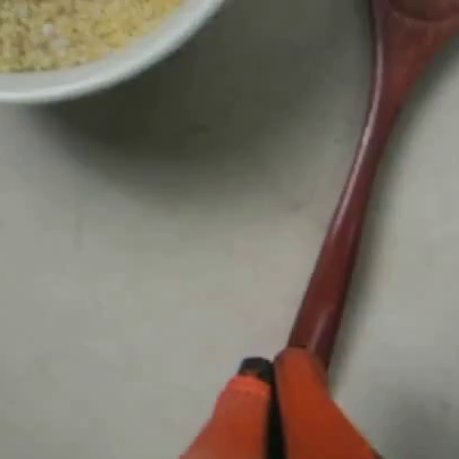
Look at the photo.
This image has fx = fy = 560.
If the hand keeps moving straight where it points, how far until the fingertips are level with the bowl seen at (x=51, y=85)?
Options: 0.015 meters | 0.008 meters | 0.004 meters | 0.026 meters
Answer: 0.026 meters
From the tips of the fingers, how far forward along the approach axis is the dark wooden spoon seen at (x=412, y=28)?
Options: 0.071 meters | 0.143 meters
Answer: 0.071 meters
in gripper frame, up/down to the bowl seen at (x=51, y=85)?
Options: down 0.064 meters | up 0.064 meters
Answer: up 0.064 meters
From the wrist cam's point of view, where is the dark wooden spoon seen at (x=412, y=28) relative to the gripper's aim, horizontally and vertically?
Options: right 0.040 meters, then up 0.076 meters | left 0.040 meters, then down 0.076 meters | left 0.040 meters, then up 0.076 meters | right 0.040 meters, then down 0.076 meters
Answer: right 0.040 meters, then up 0.076 meters
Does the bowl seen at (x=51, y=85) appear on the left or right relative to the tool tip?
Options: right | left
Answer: left
